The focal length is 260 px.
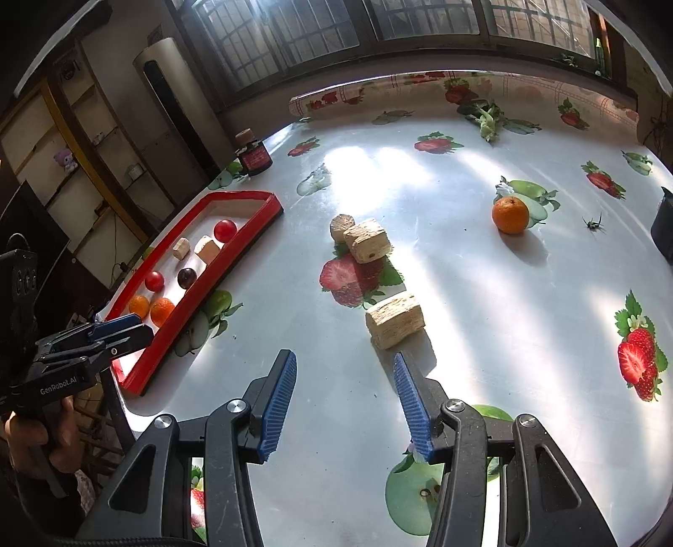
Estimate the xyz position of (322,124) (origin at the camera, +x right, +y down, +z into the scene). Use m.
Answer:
(-0.050, -0.405, 0.542)

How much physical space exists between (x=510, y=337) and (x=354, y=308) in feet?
0.393

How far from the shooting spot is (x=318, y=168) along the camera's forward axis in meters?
0.379

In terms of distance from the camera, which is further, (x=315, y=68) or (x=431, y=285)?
(x=315, y=68)

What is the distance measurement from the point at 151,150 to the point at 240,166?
176.1 cm

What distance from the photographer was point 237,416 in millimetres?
70

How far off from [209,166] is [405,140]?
6.215 feet

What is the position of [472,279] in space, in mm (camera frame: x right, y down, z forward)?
(101, -8, 185)

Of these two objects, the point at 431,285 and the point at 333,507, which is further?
the point at 431,285

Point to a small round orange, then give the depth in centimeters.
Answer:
[510, 214], 18.1 centimeters

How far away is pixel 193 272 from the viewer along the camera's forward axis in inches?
11.17

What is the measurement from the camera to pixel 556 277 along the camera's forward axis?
158 millimetres

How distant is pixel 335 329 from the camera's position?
19.7cm

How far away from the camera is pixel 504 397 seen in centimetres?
12.9

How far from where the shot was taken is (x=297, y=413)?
165 millimetres

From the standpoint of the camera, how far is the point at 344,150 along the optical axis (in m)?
0.395

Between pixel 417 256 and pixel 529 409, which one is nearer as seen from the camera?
pixel 529 409

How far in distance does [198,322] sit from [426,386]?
0.251 m
